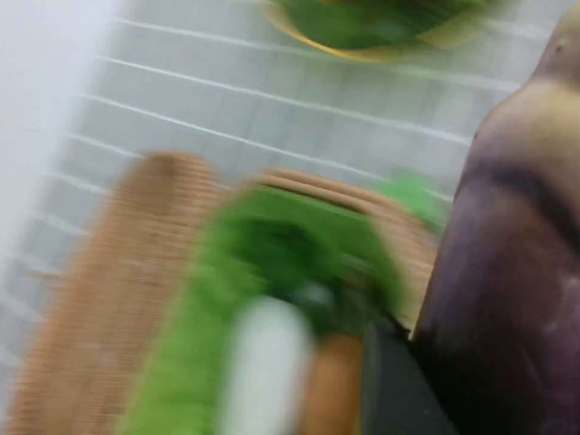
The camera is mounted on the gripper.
- How far from the camera would you say the long purple eggplant seen at (529, 266) is?
- 3.5 in
- By what amount is the point at (22, 51) deeper than the point at (215, 335)?
- 7.0 in
- Which of these two is further from the camera: the point at (288, 82), the point at (85, 348)?
- the point at (288, 82)
- How far back from the lens is the point at (488, 337)?
- 3.5 in
- Please tell me the depth of the point at (325, 26) as seen from the camera.
- 19.5 in
- At what distance from the camera does the point at (88, 377) appear?
- 16.8 in
